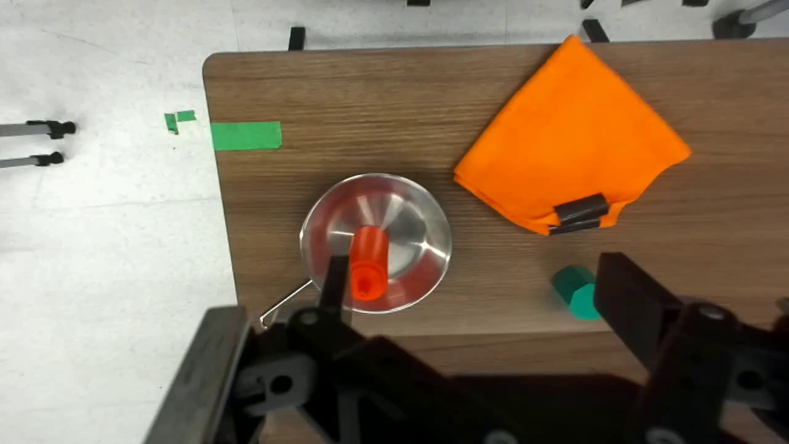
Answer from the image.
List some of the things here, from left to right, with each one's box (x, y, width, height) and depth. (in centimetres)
1. green tape: [211, 121, 71, 30]; 39.3 cm
2. orange cylinder: [350, 226, 39, 75]; 37.5 cm
3. orange cloth: [455, 35, 235, 200]; 38.0 cm
4. black binder clip: [549, 194, 60, 41]; 39.6 cm

